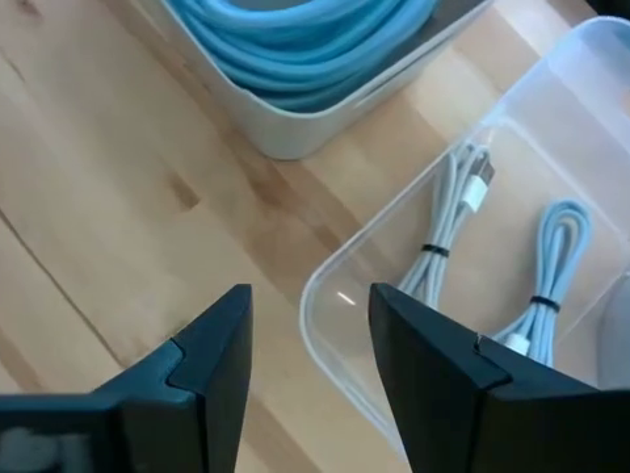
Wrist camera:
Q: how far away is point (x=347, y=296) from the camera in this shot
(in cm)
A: 23.5 centimetres.
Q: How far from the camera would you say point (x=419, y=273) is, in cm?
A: 22.9 centimetres.
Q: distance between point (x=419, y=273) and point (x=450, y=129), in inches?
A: 3.6 inches.
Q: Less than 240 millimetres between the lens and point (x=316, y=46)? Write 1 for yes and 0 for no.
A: 1
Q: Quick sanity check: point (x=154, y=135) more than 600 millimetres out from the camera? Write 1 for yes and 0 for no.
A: 0
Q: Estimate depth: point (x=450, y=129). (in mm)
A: 260 millimetres.
